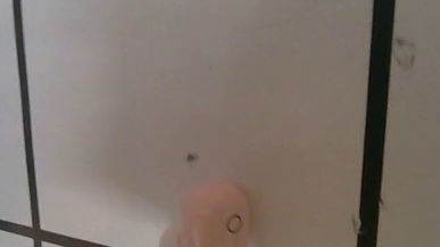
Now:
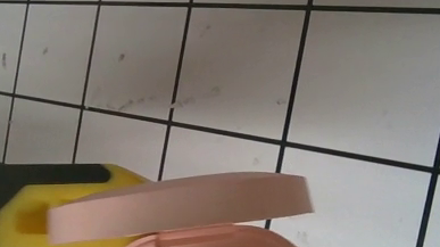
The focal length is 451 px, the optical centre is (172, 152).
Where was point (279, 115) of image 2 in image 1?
out of view
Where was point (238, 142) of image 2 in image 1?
out of view
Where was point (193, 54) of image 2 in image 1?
out of view
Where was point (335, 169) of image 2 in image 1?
out of view
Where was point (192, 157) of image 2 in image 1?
out of view
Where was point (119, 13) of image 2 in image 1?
out of view
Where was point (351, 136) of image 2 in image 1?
out of view
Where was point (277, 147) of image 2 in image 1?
out of view
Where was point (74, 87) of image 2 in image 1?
out of view
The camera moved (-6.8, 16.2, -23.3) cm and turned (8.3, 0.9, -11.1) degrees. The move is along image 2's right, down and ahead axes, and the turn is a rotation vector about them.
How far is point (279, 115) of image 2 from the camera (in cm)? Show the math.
Same point in image 1: out of view, so can't triangulate
Depth by eye ≈ 33.3 cm
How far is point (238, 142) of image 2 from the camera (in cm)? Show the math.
Same point in image 1: out of view, so can't triangulate
Depth by eye ≈ 35.0 cm
